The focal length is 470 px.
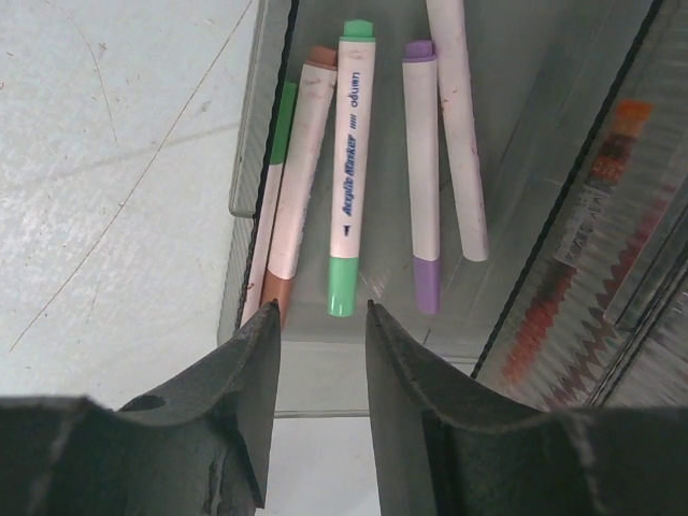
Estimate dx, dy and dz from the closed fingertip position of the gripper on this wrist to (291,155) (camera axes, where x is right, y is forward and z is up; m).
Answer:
(-0.013, 0.030, 0.057)

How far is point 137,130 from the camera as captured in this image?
173 mm

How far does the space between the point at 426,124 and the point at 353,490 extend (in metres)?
0.241

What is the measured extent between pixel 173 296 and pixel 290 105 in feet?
0.327

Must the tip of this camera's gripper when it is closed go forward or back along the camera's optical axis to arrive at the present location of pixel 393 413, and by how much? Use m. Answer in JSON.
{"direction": "back", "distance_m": 0.063}

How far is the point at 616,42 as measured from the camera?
6.45 inches

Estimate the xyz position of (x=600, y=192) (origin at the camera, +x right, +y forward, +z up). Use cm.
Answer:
(8.8, 16.1, 2.2)

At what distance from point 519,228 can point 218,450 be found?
210mm

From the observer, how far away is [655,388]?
128 mm

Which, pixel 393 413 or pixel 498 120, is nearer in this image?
pixel 393 413

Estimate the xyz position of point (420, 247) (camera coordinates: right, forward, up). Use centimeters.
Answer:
(3.5, 21.2, 0.5)

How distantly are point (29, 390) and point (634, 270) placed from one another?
0.814 feet

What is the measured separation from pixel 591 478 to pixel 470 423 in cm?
3.2

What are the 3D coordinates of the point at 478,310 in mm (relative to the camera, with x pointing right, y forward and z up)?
(73, 255, -28)

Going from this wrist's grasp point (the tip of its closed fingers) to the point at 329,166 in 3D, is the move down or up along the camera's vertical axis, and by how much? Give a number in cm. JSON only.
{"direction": "up", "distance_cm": 5.7}

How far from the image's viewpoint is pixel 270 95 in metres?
0.134

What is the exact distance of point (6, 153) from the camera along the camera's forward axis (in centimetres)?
16.3

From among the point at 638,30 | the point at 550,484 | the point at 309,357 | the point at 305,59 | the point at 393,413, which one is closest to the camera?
the point at 550,484

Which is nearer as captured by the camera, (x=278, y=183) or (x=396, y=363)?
(x=396, y=363)

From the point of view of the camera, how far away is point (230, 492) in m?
0.069

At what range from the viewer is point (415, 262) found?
21.9 centimetres

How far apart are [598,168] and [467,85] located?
2.28 inches

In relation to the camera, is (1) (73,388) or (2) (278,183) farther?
(1) (73,388)

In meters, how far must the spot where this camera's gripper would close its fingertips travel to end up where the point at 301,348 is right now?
0.097

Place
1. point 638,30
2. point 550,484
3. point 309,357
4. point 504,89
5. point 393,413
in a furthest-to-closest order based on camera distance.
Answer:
1. point 309,357
2. point 504,89
3. point 638,30
4. point 393,413
5. point 550,484

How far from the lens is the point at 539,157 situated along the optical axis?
0.731ft

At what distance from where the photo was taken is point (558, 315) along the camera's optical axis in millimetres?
171
